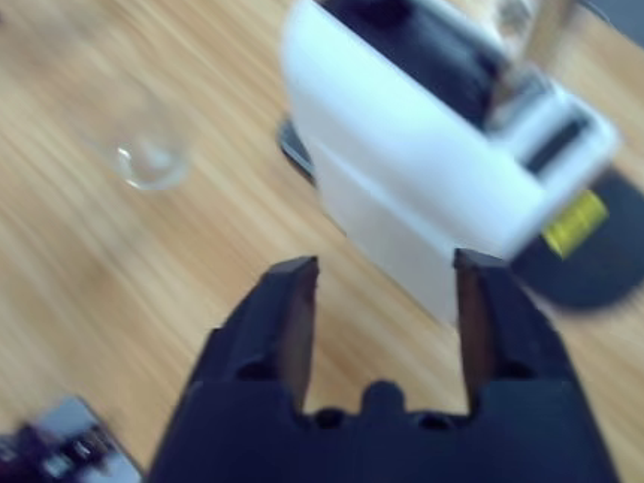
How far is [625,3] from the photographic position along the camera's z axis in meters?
1.499

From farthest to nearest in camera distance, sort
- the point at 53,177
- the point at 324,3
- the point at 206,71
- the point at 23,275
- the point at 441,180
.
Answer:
the point at 206,71, the point at 53,177, the point at 23,275, the point at 324,3, the point at 441,180

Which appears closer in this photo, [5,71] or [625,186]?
[625,186]

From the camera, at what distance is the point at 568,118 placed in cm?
21.9

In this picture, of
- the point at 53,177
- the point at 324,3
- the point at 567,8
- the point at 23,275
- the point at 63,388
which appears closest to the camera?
the point at 567,8

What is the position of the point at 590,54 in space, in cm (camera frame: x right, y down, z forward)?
(31.5, -22.1, 50.4)

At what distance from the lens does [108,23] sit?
577 millimetres

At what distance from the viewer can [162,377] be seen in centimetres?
40.7

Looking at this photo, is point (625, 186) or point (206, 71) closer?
point (625, 186)

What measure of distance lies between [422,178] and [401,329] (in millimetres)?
189

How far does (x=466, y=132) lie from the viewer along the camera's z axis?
22.8cm

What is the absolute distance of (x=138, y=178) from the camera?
490mm

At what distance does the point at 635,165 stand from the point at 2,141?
67.5 centimetres

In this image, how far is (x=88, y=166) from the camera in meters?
0.501

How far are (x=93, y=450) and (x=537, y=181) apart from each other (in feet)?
1.238

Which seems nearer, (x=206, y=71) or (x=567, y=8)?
(x=567, y=8)

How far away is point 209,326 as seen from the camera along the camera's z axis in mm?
421

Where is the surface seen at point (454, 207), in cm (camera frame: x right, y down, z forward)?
(7.5, -2.0, 24.7)

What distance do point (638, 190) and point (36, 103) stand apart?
0.589 meters

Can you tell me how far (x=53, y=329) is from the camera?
0.434 meters

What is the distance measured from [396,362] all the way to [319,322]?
0.081 m

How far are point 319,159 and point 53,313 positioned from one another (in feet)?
0.949

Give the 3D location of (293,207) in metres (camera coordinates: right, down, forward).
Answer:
(-0.028, -0.034, 0.463)
